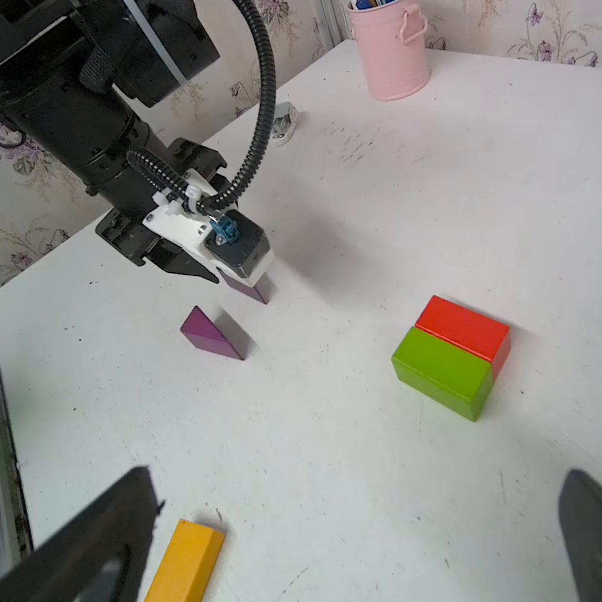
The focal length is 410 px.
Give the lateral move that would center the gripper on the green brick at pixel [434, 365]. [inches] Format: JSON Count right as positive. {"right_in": 2.2}
